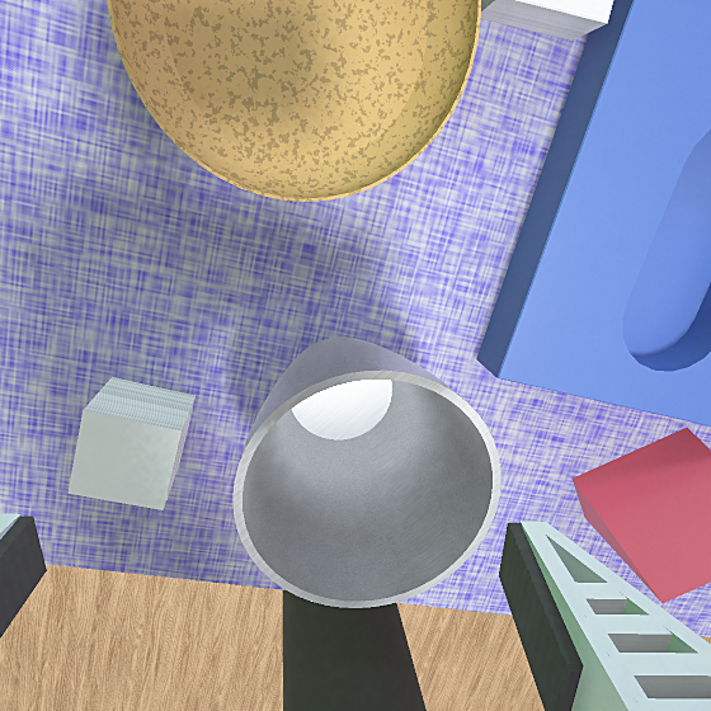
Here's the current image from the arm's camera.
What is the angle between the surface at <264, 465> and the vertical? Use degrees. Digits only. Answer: 9
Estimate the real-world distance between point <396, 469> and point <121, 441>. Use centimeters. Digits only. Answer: 10.5
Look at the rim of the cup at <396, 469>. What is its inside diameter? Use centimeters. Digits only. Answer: 7.3
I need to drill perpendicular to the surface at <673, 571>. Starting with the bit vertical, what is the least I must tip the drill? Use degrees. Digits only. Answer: 66
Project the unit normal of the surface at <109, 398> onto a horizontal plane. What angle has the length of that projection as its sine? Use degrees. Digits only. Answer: 90
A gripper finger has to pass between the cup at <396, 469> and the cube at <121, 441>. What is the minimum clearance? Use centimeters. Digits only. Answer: 2.9
